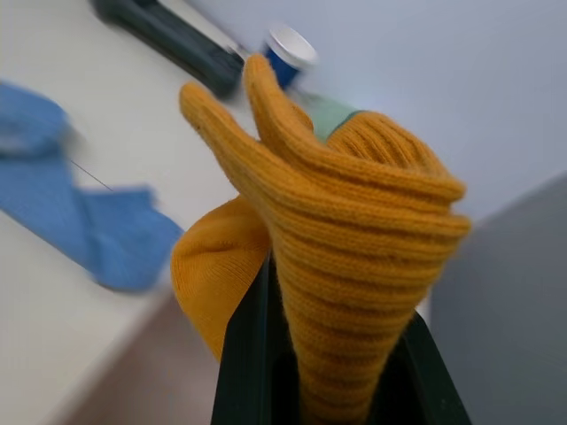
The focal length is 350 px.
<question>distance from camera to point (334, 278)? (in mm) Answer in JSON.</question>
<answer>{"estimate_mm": 54}</answer>
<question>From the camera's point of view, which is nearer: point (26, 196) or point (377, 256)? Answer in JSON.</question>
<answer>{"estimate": "point (377, 256)"}</answer>
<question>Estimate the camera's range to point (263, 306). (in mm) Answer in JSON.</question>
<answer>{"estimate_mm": 67}</answer>
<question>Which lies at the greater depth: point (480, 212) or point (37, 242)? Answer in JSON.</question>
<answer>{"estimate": "point (480, 212)"}</answer>
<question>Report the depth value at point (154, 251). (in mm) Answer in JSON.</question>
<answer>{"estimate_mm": 288}</answer>
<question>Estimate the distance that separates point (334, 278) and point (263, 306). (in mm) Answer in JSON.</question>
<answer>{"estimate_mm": 19}</answer>
